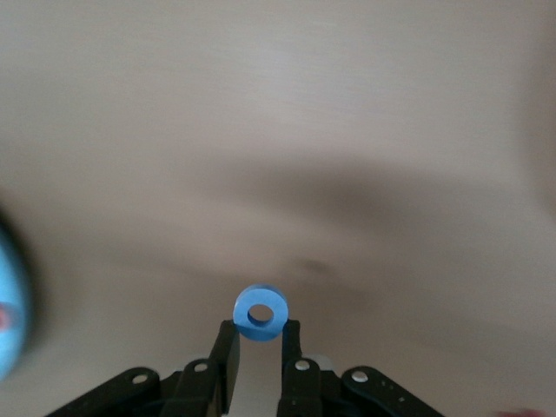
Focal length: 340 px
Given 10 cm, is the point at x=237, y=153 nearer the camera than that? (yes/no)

No.

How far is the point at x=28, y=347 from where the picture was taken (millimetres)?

289

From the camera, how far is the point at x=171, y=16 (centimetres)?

20.9

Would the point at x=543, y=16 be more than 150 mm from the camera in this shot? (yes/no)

Yes.

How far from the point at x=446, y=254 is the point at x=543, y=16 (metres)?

0.144

